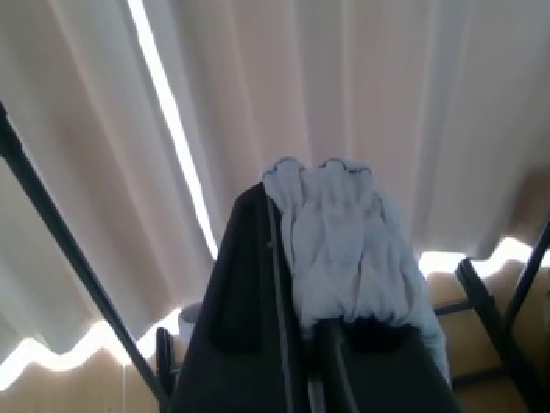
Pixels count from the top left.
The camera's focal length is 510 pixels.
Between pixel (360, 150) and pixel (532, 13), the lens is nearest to pixel (532, 13).
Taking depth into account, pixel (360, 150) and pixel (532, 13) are 0.329 meters apart.
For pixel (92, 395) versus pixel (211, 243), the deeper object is pixel (92, 395).
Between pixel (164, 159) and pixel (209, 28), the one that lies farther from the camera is pixel (164, 159).
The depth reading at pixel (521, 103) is 0.917 meters.
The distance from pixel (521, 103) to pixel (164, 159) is 0.621 meters.
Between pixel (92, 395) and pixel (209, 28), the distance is 0.884 meters.
